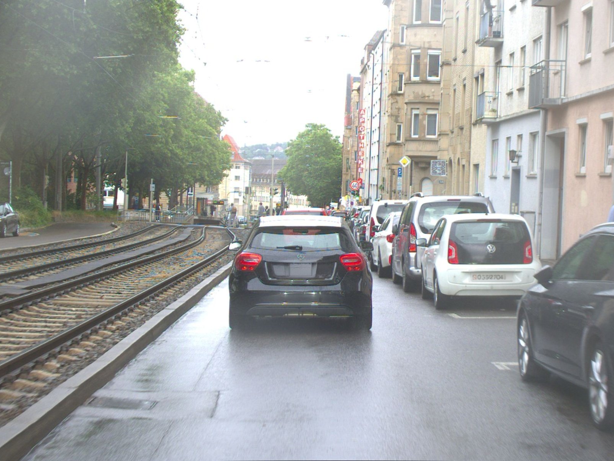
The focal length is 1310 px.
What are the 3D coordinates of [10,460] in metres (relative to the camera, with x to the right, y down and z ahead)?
(-1.66, 1.28, 7.40)

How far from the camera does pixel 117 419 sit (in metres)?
9.69

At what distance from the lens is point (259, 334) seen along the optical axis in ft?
50.8

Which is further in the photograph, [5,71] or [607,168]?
[5,71]

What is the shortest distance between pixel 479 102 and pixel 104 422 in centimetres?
4600

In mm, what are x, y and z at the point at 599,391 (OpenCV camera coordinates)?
(2087, 1140, 9336)

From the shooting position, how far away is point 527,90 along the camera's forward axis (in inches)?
1650

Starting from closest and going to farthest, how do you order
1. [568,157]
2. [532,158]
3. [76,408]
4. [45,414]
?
1. [45,414]
2. [76,408]
3. [568,157]
4. [532,158]

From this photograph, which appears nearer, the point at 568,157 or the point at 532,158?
the point at 568,157

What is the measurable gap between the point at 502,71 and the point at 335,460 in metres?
40.9

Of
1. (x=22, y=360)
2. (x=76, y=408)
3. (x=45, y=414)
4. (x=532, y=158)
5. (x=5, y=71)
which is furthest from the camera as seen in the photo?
(x=5, y=71)

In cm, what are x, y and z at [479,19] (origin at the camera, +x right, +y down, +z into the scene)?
(739, -900, 5625)

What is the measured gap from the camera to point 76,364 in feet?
42.1

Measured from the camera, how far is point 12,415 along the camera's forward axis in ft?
31.5

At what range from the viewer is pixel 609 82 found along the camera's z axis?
29937 millimetres

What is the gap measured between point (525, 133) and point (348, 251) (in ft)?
90.2

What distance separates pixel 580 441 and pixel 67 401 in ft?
11.8

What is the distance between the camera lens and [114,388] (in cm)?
1117

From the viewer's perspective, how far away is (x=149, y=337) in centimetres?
1391

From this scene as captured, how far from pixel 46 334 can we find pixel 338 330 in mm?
3471

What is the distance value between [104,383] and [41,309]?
8360 millimetres

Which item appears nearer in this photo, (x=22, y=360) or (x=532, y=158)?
(x=22, y=360)

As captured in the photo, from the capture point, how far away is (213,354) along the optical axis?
13.5 metres
